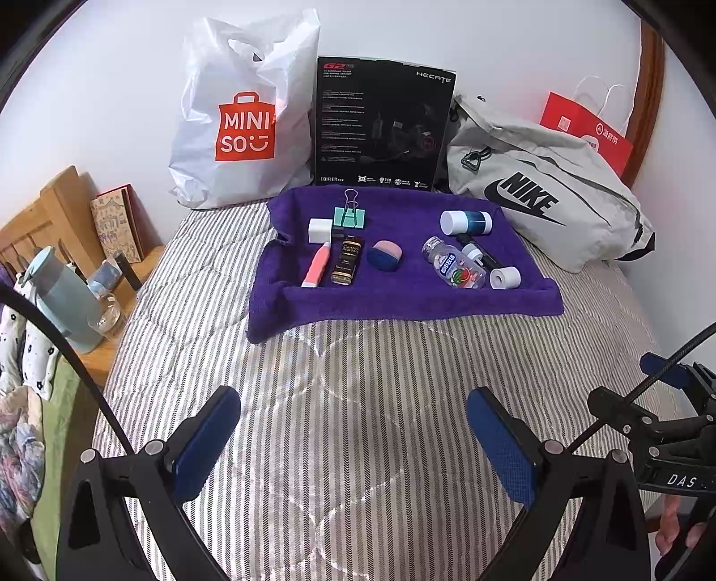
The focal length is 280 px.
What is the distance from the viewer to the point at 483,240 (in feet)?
1.246

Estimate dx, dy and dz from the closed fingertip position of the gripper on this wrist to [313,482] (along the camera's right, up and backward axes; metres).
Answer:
(-0.032, -0.101, -0.055)

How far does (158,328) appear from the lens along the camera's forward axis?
10.34 inches

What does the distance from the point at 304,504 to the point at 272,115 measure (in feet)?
1.422

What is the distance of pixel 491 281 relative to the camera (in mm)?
321

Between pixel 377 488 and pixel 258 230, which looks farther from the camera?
pixel 258 230

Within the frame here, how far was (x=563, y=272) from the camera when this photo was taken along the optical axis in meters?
0.368

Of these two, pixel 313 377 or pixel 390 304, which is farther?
pixel 390 304

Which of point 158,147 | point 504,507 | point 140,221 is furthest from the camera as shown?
point 140,221

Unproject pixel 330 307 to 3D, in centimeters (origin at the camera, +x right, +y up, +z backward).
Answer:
(-2.4, 0.2, -26.8)

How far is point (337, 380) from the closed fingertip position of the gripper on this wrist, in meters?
0.118

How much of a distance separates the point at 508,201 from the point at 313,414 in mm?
421

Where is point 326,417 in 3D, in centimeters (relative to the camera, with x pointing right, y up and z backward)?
(-2.3, -9.2, -22.2)

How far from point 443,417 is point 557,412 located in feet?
0.459

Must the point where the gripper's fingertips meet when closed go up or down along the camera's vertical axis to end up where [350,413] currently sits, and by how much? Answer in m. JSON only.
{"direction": "down", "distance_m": 0.054}

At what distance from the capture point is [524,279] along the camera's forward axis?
1.049ft

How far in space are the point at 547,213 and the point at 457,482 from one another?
1.304ft

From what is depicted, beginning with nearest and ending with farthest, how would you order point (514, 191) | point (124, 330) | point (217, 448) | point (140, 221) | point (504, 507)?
point (217, 448) → point (504, 507) → point (124, 330) → point (514, 191) → point (140, 221)

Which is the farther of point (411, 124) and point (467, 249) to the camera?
point (411, 124)

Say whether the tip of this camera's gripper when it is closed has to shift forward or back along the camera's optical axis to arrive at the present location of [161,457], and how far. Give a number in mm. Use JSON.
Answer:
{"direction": "back", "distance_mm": 72}

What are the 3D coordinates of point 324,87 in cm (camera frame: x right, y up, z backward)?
(-4.4, 33.3, -30.9)

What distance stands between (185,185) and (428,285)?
0.405 metres

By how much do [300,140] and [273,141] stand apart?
2.37 inches

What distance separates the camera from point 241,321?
0.907ft

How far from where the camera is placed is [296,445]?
0.668 feet

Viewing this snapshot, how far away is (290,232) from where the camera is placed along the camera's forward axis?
0.317 meters

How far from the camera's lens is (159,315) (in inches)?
10.73
